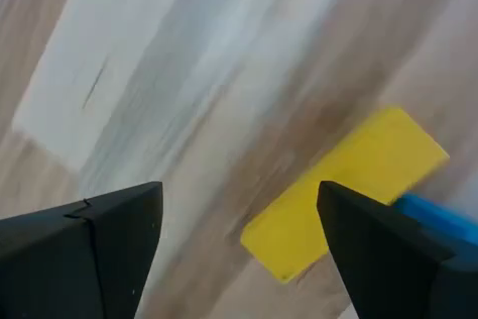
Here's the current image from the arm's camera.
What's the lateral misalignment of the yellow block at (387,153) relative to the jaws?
5.2 cm right, more or less.

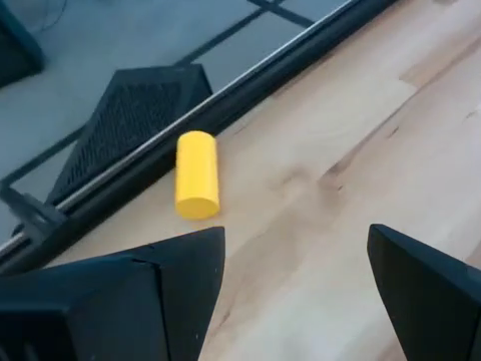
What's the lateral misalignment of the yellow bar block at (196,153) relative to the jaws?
6.3 cm left, more or less.

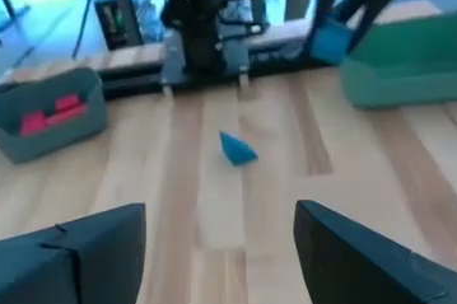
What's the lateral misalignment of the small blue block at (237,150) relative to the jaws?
4.7 cm right, more or less.

